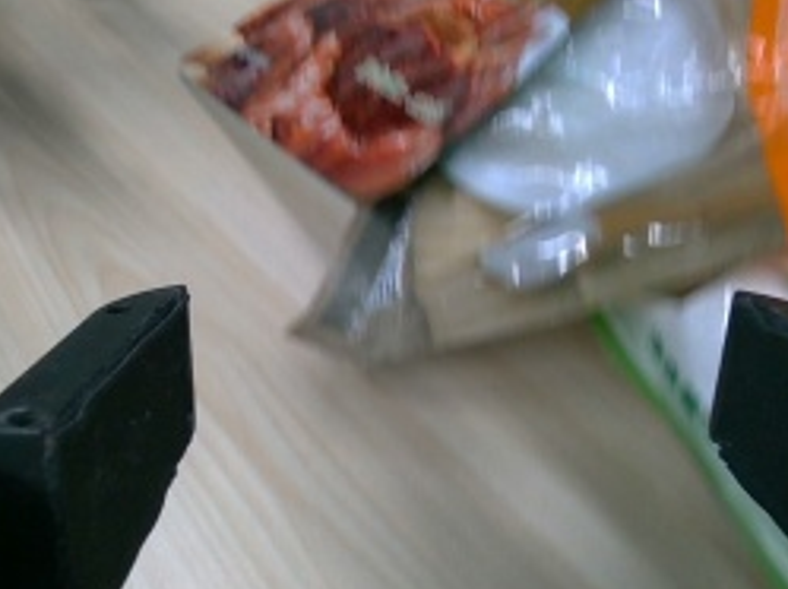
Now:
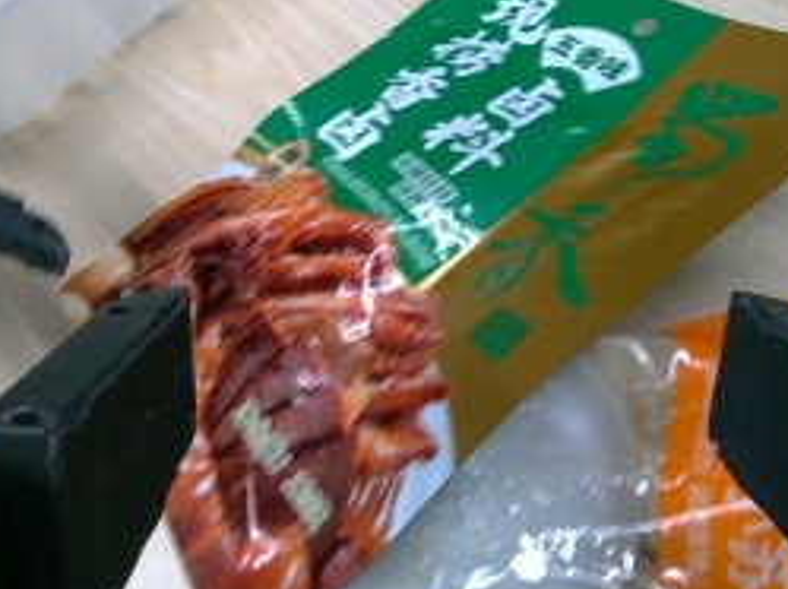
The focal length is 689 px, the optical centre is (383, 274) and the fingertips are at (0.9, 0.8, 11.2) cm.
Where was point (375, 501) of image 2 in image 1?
[497, 74]
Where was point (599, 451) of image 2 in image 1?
[693, 33]
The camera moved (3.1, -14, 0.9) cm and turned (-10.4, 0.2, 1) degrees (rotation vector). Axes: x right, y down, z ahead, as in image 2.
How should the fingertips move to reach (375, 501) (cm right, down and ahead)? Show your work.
Match in image 1: (497, 74)
Lens distortion: small
With the camera's turn undone = (497, 74) rotated by (10.4, -0.2, -1) degrees = (498, -73)
Disparity in y = -73 − 501 = -574 px
Pixels from centre = -73 − 274 = -347 px
Depth = (focal length × move down − pixels from centre × move ahead) / disparity = (689 × (-14) − (-347) × 0.9) / (-574) = (-9646 − (-312.3)) / (-574) = -9333.7 / (-574) = 16.3 cm
Right of the camera = (x − centre x) × depth / focal length = (375 − 383) × 16.3 / 689 = -0.2 cm
Down from the camera = (y − centre y) × depth / focal length = (501 − 274) × 16.3 / 689 = 5.4 cm
From the fingertips = (right, down, depth) − fingertips = (-0.2, 5.4, 16.3) − (0.9, 0.8, 11.2) = (-1.1, 4.6, 5.1) cm
Would closing now pinch that exact spot? no
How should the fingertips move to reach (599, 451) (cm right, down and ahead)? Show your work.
Match in image 1: (693, 33)
Lens distortion: small
With the camera's turn undone = (693, 33) rotated by (10.4, -0.2, -1) degrees = (711, -124)
Disparity in y = -124 − 451 = -575 px
Pixels from centre = -124 − 274 = -398 px
Depth = (focal length × move down − pixels from centre × move ahead) / disparity = (689 × (-14) − (-398) × 0.9) / (-575) = (-9646 − (-358.2)) / (-575) = -9287.8 / (-575) = 16.2 cm
Right of the camera = (x − centre x) × depth / focal length = (599 − 383) × 16.2 / 689 = 5.1 cm
Down from the camera = (y − centre y) × depth / focal length = (451 − 274) × 16.2 / 689 = 4.2 cm
From the fingertips = (right, down, depth) − fingertips = (5.1, 4.2, 16.2) − (0.9, 0.8, 11.2) = (4.2, 3.4, 5.0) cm
Would closing now pinch that exact spot? no
